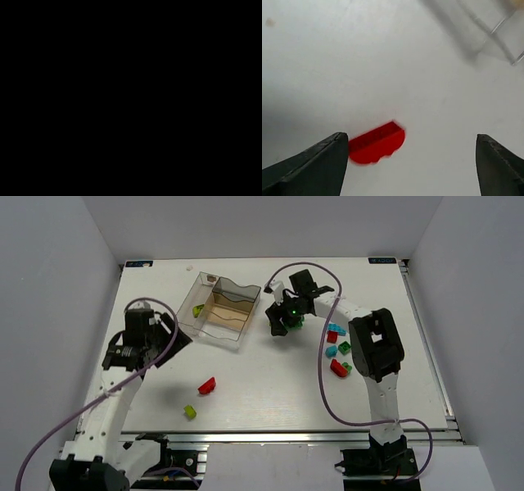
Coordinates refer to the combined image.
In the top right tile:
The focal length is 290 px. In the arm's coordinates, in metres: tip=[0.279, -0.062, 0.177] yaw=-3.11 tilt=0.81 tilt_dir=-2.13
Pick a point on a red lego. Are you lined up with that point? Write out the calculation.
Red lego: pixel (376, 143)
Where the gripper would land, going straight down: (333, 90)
Offset right in the picture ~ 0.033 m
Offset up in the picture ~ -0.052 m
Picture right, in the arm's axes = (cos(yaw), sin(yaw)) = (cos(-3.11), sin(-3.11)) = (-1.000, -0.032)
Picture up, in the arm's axes = (-sin(yaw), cos(yaw)) = (0.032, -1.000)
Move = offset right * picture right + offset up * picture up = 0.033 * (-1.000, -0.032) + (-0.052) * (0.032, -1.000) = (-0.035, 0.051) m
New position = tip + move = (0.279, -0.062) + (-0.035, 0.051) = (0.244, -0.011) m
Distance to move = sqrt((-0.035)**2 + 0.051**2) = 0.062 m
Lined up (within 0.02 m)? 0.062 >= 0.02, so no
